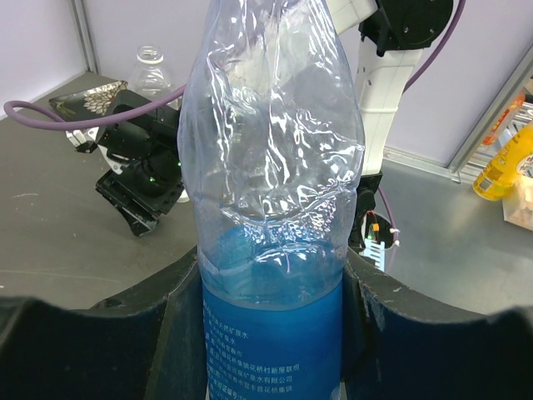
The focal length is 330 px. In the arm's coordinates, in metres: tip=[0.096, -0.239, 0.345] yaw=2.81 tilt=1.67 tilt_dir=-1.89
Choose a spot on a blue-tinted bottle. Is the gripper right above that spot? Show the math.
Blue-tinted bottle: pixel (270, 167)
Where the gripper would land: (272, 242)
Gap right in the image ≈ -0.009 m
Gap up in the image ≈ -0.022 m (measured parallel to the ground, though from here the point appears above the landing spot)
Image right, in the arm's axes = (cos(yaw), sin(yaw)) = (cos(2.81), sin(2.81)) = (-0.946, 0.326)
Image up, in the arm's axes = (-sin(yaw), cos(yaw)) = (-0.326, -0.946)
Move = gap right · image right + gap up · image up = -0.009 · (-0.946, 0.326) + (-0.022) · (-0.326, -0.946) = (0.016, 0.018) m
New position = tip + move = (0.096, -0.239) + (0.016, 0.018) = (0.112, -0.221) m
Distance to move = √(0.016² + 0.018²) = 0.024 m
Lined up (within 0.02 m)? 0.024 ≥ 0.02, so no
